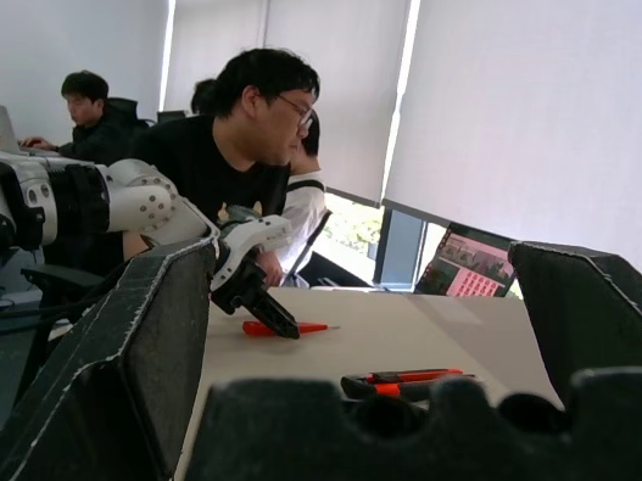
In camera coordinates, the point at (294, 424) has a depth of 47 millimetres.
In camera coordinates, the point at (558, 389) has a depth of 83 millimetres.
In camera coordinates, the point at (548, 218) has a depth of 1001 millimetres.
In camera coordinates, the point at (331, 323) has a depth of 610 millimetres.
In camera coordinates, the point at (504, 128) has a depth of 1131 millimetres.
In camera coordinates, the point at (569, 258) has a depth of 77 millimetres.
